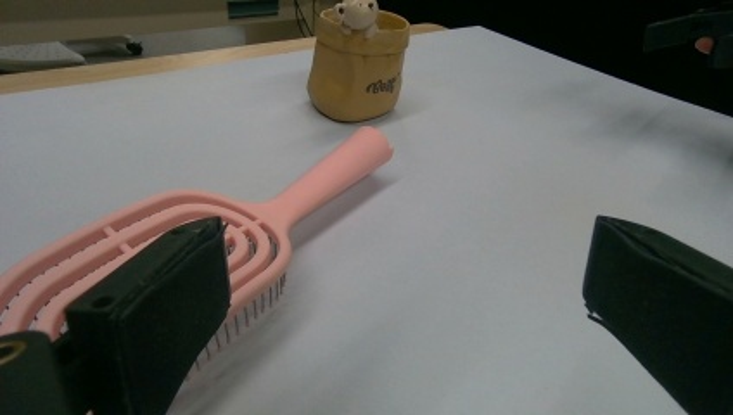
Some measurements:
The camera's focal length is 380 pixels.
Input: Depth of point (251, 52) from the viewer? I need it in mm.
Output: 483 millimeters from the camera.
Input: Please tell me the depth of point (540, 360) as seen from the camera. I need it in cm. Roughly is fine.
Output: About 18 centimeters from the camera.
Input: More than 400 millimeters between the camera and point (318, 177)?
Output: No.
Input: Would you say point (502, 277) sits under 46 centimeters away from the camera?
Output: Yes.
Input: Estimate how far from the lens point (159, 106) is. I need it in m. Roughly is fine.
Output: Looks like 0.31 meters.
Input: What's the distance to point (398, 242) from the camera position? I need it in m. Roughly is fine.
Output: It's about 0.23 meters away.
